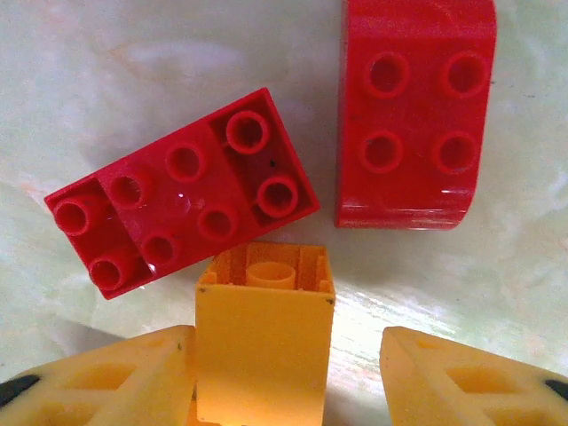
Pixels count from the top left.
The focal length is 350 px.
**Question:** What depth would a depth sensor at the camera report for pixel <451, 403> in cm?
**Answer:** ~6 centimeters.

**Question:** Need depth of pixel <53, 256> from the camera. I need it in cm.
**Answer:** ~11 centimeters.

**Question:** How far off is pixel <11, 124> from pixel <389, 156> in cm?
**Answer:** ~11 centimeters.

